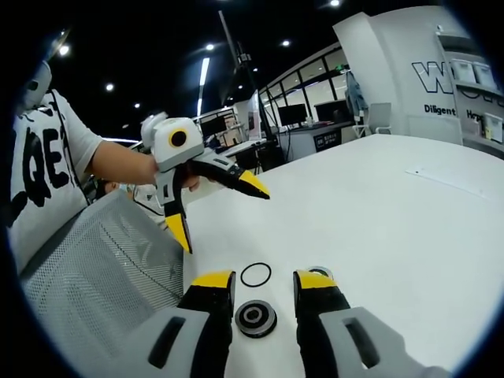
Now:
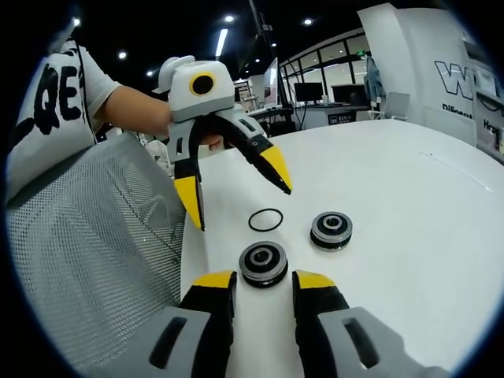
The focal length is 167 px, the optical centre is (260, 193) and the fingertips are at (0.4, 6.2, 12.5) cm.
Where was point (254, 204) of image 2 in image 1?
[242, 247]
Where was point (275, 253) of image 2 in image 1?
[264, 312]
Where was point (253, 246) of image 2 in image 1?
[245, 305]
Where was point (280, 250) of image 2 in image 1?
[269, 308]
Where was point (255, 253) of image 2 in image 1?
[247, 312]
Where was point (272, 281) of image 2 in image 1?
[264, 332]
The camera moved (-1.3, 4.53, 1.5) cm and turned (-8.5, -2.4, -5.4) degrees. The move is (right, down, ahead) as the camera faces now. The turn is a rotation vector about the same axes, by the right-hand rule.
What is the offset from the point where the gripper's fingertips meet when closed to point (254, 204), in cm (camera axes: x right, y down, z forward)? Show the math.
In image 1: (242, 247)
Lens distortion: too large to triangulate
Depth: about 24.8 cm
Right of the camera = (x - centre x) * depth / focal length = (254 - 260) * 24.8 / 167 = -0.9 cm
Down from the camera = (y - centre y) * depth / focal length = (204 - 193) * 24.8 / 167 = 1.6 cm
Offset = (right, down, depth) - fingertips = (-0.9, 1.6, 24.8) - (0.4, 6.2, 12.5) = (-1.3, -4.6, 12.3) cm
Between the fingers? no
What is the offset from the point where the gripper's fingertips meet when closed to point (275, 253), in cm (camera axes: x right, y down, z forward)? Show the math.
In image 1: (264, 312)
Lens distortion: too large to triangulate
Depth: about 13.9 cm
Right of the camera: about 1.3 cm
Down from the camera: about 5.3 cm
Offset = (right, down, depth) - fingertips = (1.3, 5.3, 13.9) - (0.4, 6.2, 12.5) = (0.9, -0.9, 1.4) cm
Between the fingers? maybe
